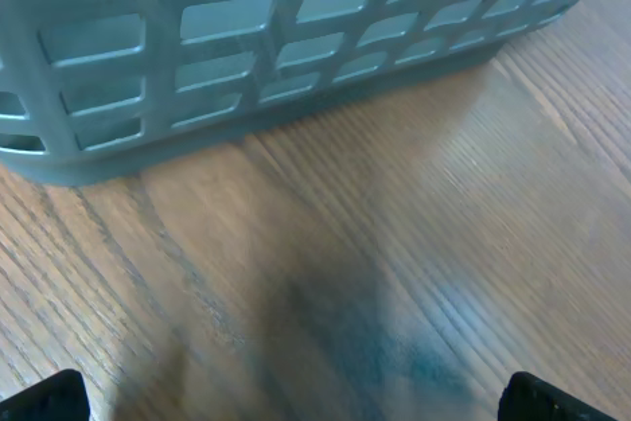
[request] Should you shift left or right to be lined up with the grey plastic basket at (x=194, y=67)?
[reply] Confirmed: left.
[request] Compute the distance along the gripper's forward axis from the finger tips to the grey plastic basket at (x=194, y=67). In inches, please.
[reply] About 3.2 in.
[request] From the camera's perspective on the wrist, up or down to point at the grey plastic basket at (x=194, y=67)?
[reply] Up, toward the grey plastic basket at (x=194, y=67).
